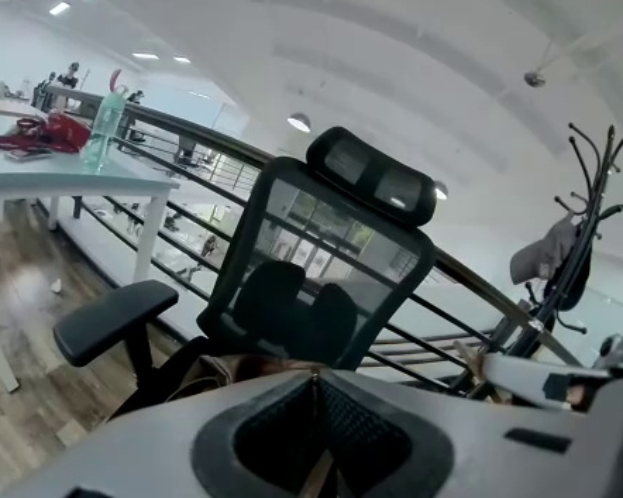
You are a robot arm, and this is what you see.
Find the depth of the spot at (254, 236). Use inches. approx. 20.8 in
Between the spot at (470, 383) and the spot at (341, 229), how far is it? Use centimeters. approx. 120.2 cm
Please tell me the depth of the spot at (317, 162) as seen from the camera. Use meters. approx. 0.521 m
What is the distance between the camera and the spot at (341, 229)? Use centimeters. approx. 54.1 cm
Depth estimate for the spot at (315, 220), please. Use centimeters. approx. 54.0 cm
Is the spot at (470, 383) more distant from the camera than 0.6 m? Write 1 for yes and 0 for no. 1
